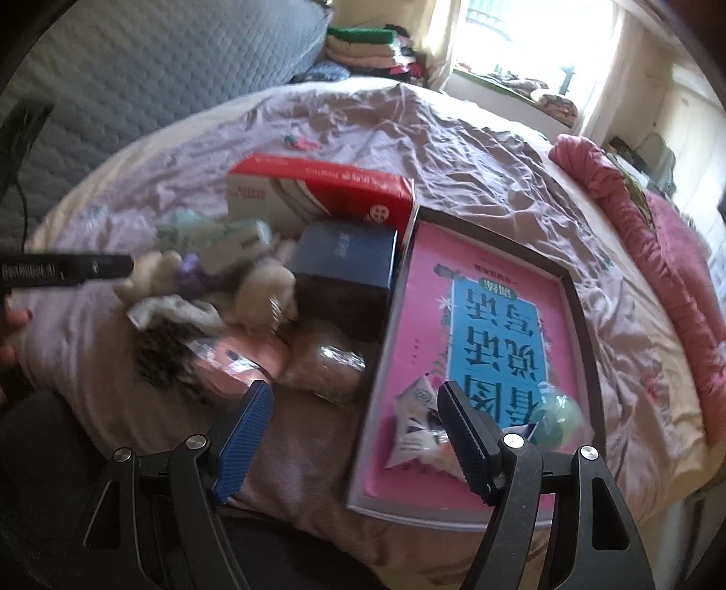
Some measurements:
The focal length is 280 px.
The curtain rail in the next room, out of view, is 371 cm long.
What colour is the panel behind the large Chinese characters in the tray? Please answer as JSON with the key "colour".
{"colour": "blue"}
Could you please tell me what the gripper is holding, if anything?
Nothing
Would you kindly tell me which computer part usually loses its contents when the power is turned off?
RAM (main memory)
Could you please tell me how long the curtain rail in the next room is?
The curtain rail in the next room is 371 cm long.
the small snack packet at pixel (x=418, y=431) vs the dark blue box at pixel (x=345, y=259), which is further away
The dark blue box.
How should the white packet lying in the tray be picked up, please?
Gently, without squeezing hard
